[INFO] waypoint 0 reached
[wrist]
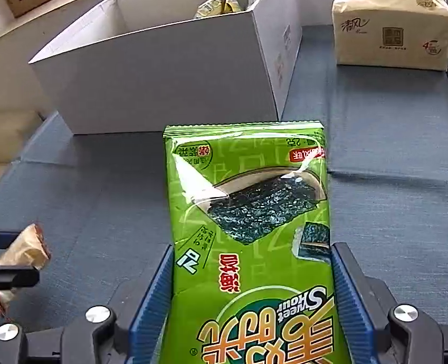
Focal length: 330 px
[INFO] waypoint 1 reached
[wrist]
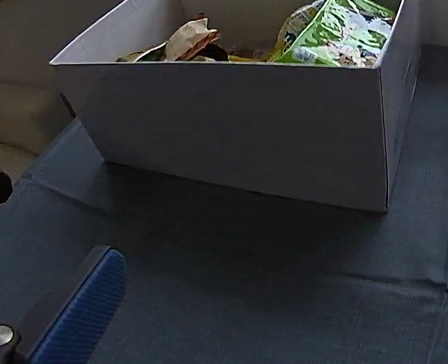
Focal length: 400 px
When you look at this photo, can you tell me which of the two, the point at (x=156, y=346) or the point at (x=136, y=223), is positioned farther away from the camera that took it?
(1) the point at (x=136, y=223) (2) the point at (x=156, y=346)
(1)
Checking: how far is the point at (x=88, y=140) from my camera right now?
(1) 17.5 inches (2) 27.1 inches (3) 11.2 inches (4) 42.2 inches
(1)
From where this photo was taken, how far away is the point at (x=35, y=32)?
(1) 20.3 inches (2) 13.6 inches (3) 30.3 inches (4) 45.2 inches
(3)
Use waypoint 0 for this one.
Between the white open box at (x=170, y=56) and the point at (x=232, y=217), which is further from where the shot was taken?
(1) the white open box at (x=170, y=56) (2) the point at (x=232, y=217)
(1)
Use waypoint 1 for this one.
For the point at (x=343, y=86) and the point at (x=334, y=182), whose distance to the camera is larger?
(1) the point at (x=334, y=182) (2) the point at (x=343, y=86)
(1)
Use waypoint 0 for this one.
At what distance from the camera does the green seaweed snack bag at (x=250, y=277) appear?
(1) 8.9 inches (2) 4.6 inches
(2)
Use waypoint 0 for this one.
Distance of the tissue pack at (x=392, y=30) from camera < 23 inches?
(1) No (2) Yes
(2)
